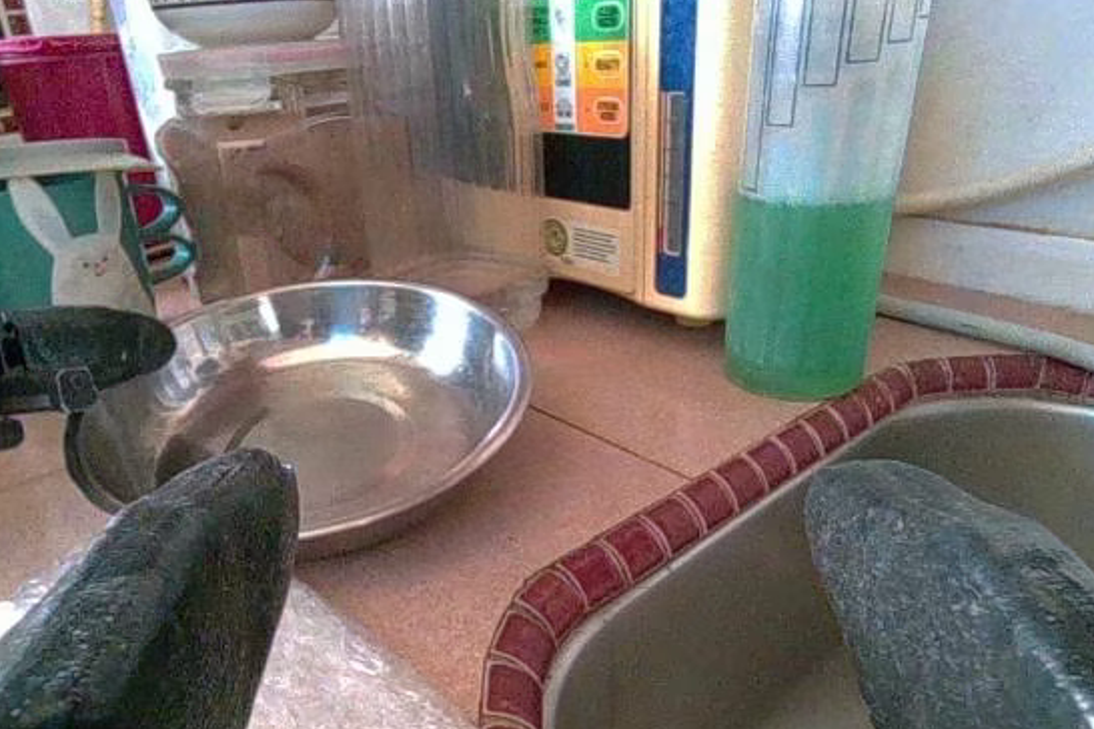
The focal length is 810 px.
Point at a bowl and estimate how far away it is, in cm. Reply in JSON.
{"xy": [333, 383], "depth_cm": 36.9}
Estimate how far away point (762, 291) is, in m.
0.333
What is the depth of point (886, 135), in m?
0.295
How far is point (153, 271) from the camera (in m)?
0.466
